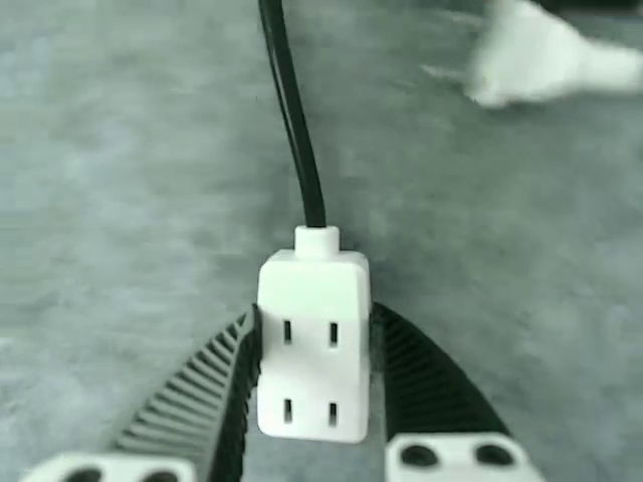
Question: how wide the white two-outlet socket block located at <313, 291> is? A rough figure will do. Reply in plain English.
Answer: I'd put it at 1 inch.

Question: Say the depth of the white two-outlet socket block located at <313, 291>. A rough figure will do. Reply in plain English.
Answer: 4 inches from the camera.

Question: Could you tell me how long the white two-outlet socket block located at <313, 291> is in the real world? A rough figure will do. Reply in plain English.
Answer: Roughly 2 inches.

